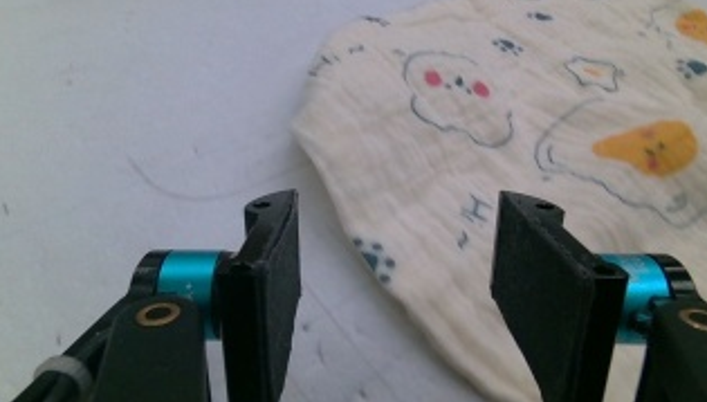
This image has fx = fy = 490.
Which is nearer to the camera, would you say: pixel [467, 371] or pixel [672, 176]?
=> Pixel [467, 371], it seems.
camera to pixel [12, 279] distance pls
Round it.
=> It's about 15 cm away.
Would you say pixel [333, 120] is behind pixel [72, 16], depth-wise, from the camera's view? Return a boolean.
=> false
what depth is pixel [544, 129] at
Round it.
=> The camera is 22 cm from pixel [544, 129].
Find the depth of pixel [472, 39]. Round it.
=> 26 cm or so.
